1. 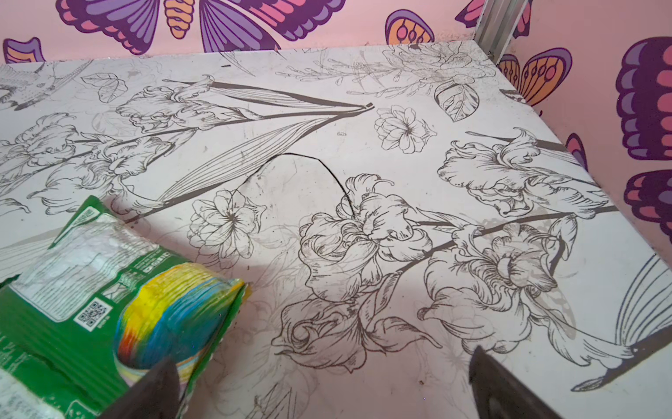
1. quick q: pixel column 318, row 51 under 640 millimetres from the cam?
yep
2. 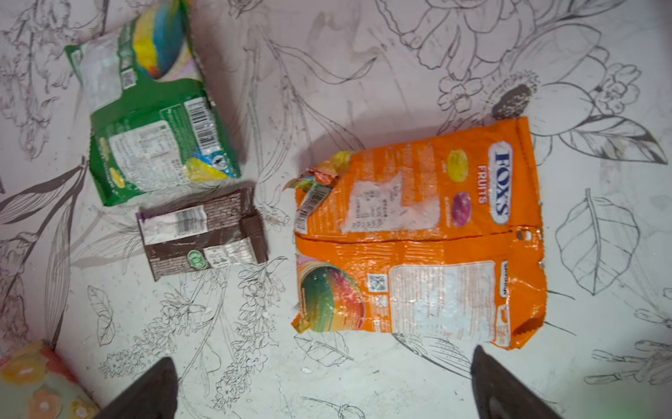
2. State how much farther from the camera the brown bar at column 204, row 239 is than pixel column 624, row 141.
approx. 63 millimetres
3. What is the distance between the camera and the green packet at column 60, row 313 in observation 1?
approx. 136 millimetres
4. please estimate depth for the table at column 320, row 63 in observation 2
approx. 208 millimetres
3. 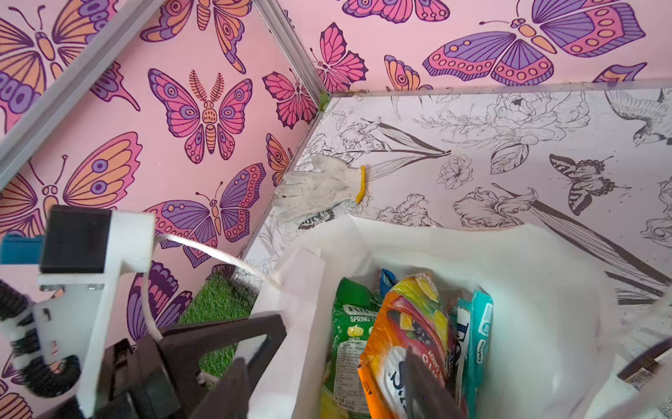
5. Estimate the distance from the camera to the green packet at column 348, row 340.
approx. 280 millimetres
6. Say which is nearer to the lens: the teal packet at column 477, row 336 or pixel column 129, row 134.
the teal packet at column 477, row 336
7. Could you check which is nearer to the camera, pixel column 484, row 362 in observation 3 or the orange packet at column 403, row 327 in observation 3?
the orange packet at column 403, row 327 in observation 3
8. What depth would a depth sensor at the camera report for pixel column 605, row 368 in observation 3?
approx. 138 millimetres
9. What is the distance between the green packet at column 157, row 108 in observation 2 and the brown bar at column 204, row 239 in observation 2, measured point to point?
approx. 98 millimetres
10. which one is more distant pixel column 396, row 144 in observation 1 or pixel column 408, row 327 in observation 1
pixel column 396, row 144 in observation 1
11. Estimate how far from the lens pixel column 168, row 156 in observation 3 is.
approx. 535 millimetres
